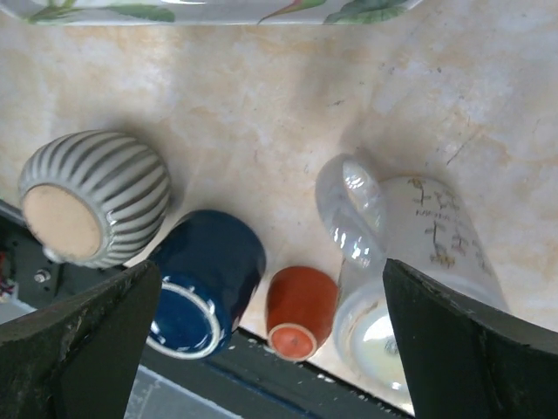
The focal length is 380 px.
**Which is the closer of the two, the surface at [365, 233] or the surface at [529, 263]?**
the surface at [365, 233]

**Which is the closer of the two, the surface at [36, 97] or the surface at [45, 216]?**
the surface at [45, 216]

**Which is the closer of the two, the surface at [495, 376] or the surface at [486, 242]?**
the surface at [495, 376]

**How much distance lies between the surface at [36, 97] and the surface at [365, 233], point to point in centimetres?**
28.7 cm

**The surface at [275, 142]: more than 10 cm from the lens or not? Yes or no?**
yes

